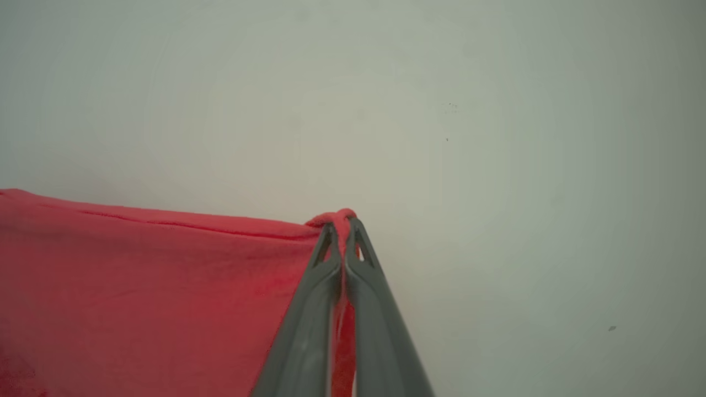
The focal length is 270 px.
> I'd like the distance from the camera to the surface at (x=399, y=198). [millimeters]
approx. 238 mm
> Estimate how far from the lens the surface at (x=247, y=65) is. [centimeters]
approx. 23.9 cm
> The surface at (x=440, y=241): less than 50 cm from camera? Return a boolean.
true
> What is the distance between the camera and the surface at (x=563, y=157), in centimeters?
approx. 21.4 cm
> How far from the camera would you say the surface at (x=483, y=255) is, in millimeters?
approx. 238 mm
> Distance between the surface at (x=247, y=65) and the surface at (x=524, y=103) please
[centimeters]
approx. 23.8 cm
